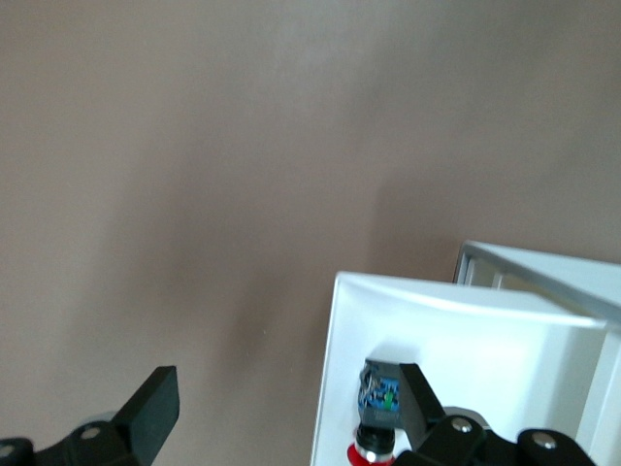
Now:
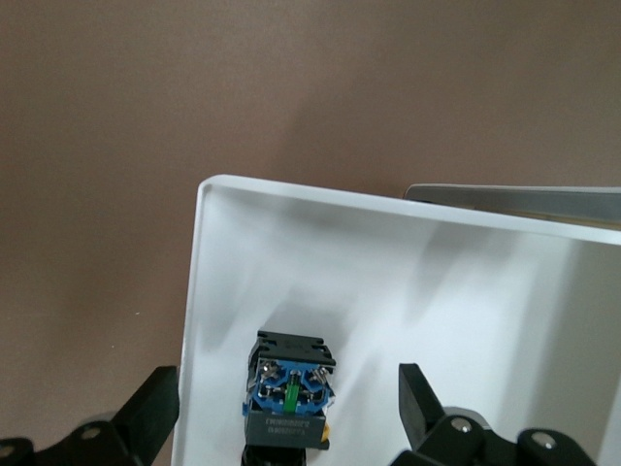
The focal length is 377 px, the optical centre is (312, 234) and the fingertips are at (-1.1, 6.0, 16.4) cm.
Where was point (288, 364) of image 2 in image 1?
[386, 380]
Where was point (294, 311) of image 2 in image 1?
[387, 347]
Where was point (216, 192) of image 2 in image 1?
[345, 283]
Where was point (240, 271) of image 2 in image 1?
[358, 325]
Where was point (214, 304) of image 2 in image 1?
[342, 344]
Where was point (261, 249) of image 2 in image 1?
[370, 313]
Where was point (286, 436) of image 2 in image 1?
[385, 422]
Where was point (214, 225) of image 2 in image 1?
[344, 300]
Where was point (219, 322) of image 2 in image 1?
[344, 354]
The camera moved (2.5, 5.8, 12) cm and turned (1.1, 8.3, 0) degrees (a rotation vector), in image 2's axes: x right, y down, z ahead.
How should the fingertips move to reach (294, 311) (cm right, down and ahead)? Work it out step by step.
Match in image 1: (387, 347)
Lens distortion: small
Corrected for the turn = (387, 347) rotated by (-1.1, -8.3, 0) degrees = (332, 353)
Parallax in y = 353 - 311 = 42 px
Pixels from centre = 353 - 234 = 119 px
Depth = (focal length × move down - pixels from centre × move ahead) / parallax = (377 × 5.8 - 119 × 12) / 42 = (2186.6 - 1428) / 42 = 758.6 / 42 = 18.1 cm
Right of the camera = (x - centre x) × depth / focal length = (294 - 312) × 18.1 / 377 = -0.9 cm
Down from the camera = (y - centre y) × depth / focal length = (311 - 234) × 18.1 / 377 = 3.7 cm
From the fingertips = (right, down, depth) - fingertips = (-0.9, 3.7, 18.1) - (-1.1, 6.0, 16.4) = (0.2, -2.3, 1.7) cm
If I closed now, would that point be between the fingertips? no
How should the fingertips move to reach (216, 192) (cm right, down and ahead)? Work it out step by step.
Match in image 1: (345, 283)
Lens distortion: small
Corrected for the turn = (345, 283) rotated by (-1.1, -8.3, 0) degrees = (290, 290)
Parallax in y = 290 - 192 = 98 px
Pixels from centre = 290 - 234 = 56 px
Depth = (focal length × move down - pixels from centre × move ahead) / parallax = (377 × 5.8 - 56 × 12) / 98 = (2186.6 - 672) / 98 = 1514.6 / 98 = 15.5 cm
Right of the camera = (x - centre x) × depth / focal length = (216 - 312) × 15.5 / 377 = -3.9 cm
Down from the camera = (y - centre y) × depth / focal length = (192 - 234) × 15.5 / 377 = -1.7 cm
From the fingertips = (right, down, depth) - fingertips = (-3.9, -1.7, 15.5) - (-1.1, 6.0, 16.4) = (-2.8, -7.7, -0.9) cm
If I closed now, would that point be between the fingertips? no
